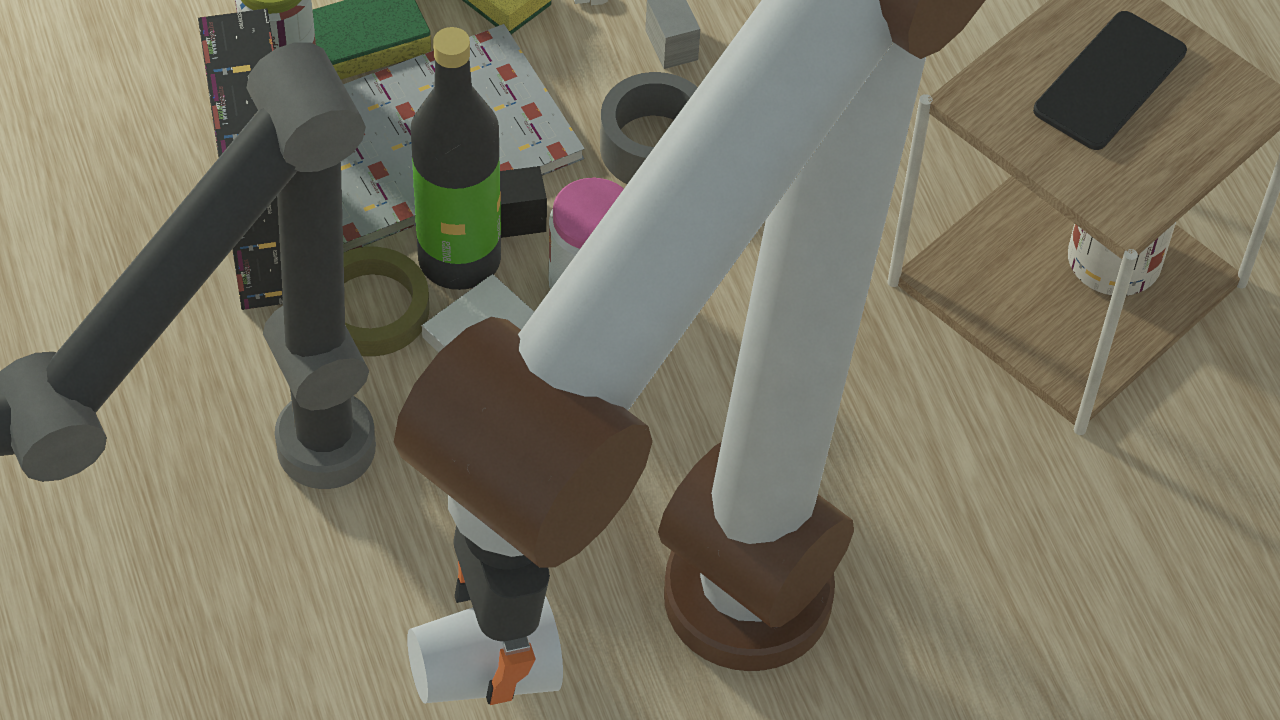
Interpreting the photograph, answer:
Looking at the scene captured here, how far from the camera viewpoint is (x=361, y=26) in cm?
273.3

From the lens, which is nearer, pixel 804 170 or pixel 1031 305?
pixel 804 170

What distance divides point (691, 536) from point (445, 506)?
0.27m

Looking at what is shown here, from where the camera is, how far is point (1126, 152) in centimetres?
238.0

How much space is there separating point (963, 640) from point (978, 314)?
0.33 m

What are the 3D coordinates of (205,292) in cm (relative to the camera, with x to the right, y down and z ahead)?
(-39.2, -6.1, 259.3)

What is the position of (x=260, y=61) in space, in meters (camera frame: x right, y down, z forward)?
(-0.279, -0.219, 2.112)

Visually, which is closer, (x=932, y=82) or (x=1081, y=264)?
(x=1081, y=264)

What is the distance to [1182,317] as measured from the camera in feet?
8.51

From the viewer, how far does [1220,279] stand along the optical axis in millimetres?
2619

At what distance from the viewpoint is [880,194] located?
197.1 cm

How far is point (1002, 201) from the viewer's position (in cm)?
266.1

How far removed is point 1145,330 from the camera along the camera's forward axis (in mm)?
2584

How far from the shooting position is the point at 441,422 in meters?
1.74

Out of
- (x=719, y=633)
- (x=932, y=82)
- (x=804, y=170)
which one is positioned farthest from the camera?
(x=932, y=82)

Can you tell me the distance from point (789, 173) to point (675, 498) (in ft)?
1.89

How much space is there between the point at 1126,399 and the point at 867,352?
0.23m
